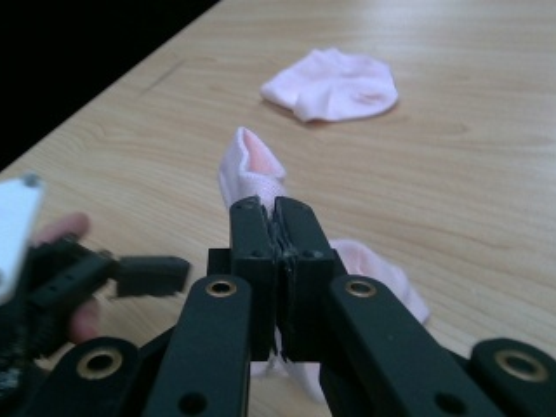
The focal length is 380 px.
[request] Estimate the physical length of the fabric at x=334, y=87 from the picture. Answer in meters. Round it.
[reply] 0.11 metres
